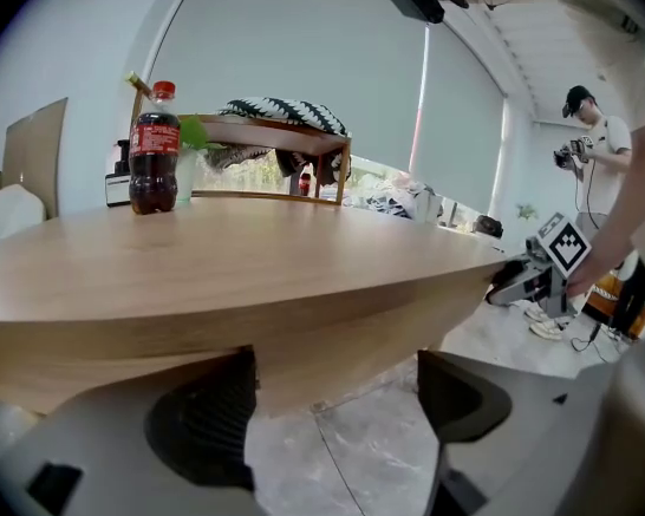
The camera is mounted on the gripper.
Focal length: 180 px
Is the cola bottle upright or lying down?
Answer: Upright
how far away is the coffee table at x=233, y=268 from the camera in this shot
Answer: 6.8 cm.
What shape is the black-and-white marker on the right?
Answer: The marker is square.
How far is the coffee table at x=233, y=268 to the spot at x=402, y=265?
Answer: 8.7 cm.
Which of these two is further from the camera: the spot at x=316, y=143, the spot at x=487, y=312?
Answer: The spot at x=487, y=312.
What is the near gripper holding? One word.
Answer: Nothing
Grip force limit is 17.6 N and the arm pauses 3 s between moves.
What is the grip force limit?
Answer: 17.6 N
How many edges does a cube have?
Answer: 12 edges
